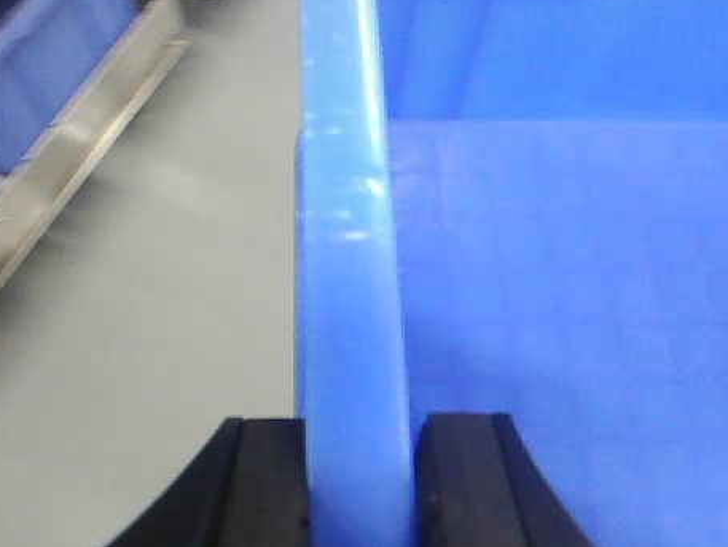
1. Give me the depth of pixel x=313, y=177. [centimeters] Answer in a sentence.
The estimated depth of pixel x=313, y=177 from the camera is 10.5 centimeters.
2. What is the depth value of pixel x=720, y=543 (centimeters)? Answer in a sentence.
From the viewpoint of this photo, pixel x=720, y=543 is 27.8 centimeters away.
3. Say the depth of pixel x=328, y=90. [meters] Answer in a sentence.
From where the picture was taken, pixel x=328, y=90 is about 0.111 meters away.
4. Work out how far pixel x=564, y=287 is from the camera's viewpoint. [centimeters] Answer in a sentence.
The camera is separated from pixel x=564, y=287 by 31.0 centimeters.
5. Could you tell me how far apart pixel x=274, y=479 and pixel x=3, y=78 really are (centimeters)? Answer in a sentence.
Going straight from pixel x=274, y=479 to pixel x=3, y=78 covers 112.0 centimeters.
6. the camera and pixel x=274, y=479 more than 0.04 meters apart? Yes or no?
yes
